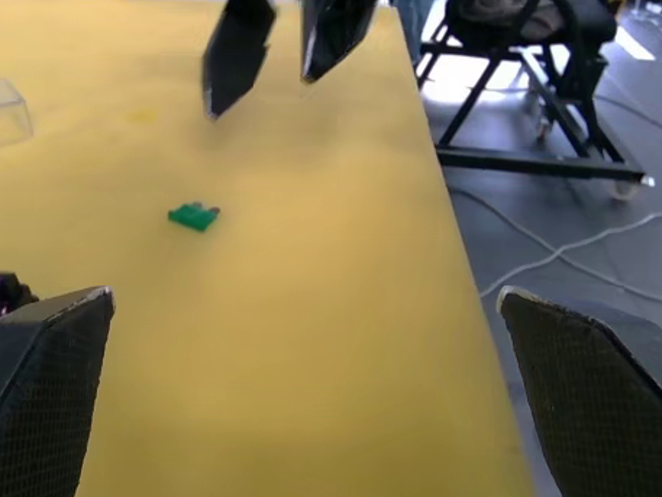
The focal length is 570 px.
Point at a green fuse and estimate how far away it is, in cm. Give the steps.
Location: (193, 215)
Edge pixels: (175, 210), (213, 220)
Size in the image = √((213 - 175)² + (220 - 210)²) = 39 px
Physical size ≈ 1.8 cm
Depth = focal length × physical size / size in the image = 570 × 1.8 / 39 = 26.3 cm
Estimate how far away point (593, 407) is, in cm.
7.5
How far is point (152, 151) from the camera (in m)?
0.305
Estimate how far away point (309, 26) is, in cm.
22.8
